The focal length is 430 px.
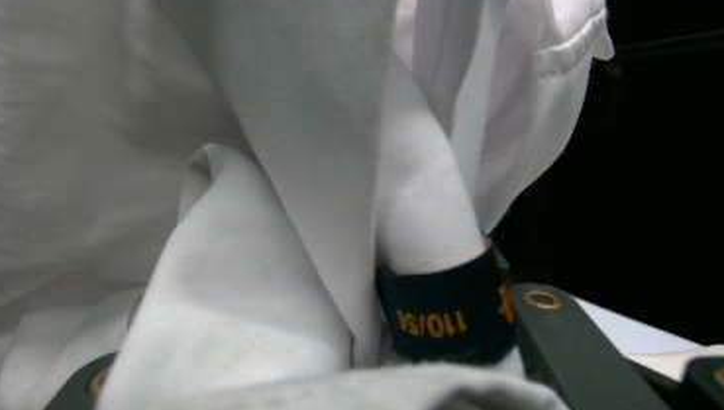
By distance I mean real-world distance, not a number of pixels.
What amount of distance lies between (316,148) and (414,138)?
0.016m

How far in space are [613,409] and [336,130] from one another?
52 mm

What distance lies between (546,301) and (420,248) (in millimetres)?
28

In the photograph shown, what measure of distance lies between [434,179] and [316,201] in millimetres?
19

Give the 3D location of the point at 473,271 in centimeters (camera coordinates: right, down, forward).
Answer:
(1.7, 1.0, 6.5)

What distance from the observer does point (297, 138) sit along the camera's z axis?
6.7 centimetres

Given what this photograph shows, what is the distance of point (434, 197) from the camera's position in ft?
0.221

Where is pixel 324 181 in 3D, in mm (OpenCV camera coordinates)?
(-6, -4, 68)

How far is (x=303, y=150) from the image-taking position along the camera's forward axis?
0.067 metres

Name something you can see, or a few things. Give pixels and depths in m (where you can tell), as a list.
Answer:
- white cloth (250,173)
- black size label (446,310): 0.065 m

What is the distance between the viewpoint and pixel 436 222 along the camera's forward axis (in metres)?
0.066

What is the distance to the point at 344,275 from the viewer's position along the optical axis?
72 millimetres

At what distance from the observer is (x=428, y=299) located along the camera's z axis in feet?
0.212

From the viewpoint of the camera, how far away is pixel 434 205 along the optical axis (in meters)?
0.067

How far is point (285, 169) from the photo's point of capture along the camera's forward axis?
0.228 ft
